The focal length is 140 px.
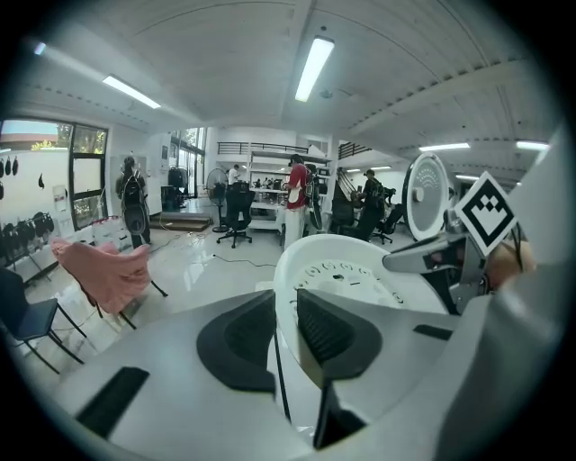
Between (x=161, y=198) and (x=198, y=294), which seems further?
(x=161, y=198)

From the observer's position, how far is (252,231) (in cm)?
308.8

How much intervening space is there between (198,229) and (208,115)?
109.26 inches

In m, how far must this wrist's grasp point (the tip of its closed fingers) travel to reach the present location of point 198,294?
1.57

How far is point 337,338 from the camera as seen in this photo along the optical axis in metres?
0.06

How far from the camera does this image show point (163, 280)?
1.24m

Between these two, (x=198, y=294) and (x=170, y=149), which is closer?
(x=198, y=294)

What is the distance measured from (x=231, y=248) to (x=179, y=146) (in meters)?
4.21

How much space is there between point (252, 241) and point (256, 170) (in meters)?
1.51

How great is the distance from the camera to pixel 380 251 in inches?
7.11

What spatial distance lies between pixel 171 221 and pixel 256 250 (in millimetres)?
2520

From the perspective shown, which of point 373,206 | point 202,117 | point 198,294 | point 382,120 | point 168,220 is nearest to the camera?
point 198,294

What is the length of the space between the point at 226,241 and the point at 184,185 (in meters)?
3.21

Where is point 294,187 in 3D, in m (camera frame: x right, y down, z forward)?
(0.126, -0.512, 1.811)

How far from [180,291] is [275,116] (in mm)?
3774

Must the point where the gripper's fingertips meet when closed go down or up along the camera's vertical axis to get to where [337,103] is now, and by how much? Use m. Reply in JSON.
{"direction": "up", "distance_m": 2.379}

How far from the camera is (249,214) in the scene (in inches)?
96.33

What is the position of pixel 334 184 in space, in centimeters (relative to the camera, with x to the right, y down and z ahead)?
(125.4, -105.5, 329.4)

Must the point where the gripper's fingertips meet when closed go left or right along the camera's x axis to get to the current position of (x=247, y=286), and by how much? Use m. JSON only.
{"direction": "left", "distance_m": 0.434}

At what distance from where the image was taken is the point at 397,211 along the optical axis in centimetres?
272.0

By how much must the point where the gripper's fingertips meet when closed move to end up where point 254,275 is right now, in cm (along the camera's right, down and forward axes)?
(-40.5, 58.3, 153.3)

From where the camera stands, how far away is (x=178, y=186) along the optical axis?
3718mm

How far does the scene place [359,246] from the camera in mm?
188

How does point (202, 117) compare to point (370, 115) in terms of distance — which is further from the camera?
point (202, 117)

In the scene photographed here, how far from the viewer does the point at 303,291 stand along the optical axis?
0.10m

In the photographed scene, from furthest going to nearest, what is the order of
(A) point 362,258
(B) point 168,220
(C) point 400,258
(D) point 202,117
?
(B) point 168,220, (D) point 202,117, (A) point 362,258, (C) point 400,258

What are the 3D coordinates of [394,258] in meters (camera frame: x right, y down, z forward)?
(0.153, 0.047, 0.157)
